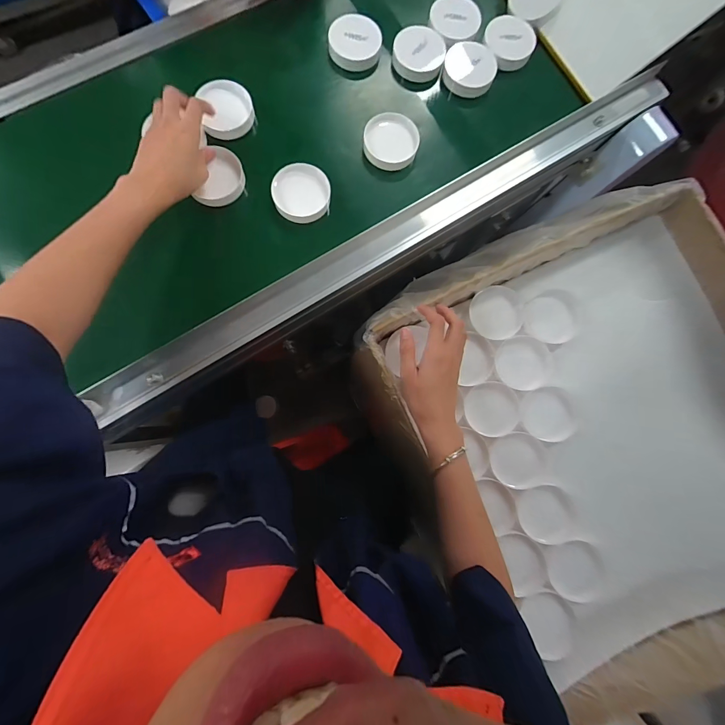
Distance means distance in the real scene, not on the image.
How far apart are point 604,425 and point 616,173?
0.428m

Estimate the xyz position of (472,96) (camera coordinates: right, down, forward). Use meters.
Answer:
(0.166, -0.399, 0.527)

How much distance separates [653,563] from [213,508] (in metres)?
0.739

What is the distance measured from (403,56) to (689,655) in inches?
34.65

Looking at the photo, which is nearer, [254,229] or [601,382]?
[254,229]

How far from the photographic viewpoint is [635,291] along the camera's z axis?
0.524 m

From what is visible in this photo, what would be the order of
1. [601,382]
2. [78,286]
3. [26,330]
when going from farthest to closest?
[601,382], [78,286], [26,330]

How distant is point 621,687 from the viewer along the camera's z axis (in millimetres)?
423

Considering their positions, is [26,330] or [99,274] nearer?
[26,330]

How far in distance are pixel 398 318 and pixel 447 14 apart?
1.559 ft

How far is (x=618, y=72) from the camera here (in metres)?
0.515

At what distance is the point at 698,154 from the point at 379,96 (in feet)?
2.767

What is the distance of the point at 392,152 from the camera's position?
499mm

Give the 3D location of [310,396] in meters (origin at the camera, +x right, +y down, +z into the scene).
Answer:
(-0.162, 0.107, 1.102)

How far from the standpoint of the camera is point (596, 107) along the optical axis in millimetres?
520

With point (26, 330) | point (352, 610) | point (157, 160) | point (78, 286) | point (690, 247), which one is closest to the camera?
point (352, 610)

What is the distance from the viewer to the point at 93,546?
9.62 inches

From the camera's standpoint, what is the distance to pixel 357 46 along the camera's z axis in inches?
20.41

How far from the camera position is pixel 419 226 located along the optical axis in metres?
0.501

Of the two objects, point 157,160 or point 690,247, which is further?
point 690,247

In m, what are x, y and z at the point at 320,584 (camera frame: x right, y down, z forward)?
(-0.033, 0.174, 0.275)

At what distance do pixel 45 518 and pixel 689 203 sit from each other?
71.7cm

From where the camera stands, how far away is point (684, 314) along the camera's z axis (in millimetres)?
485
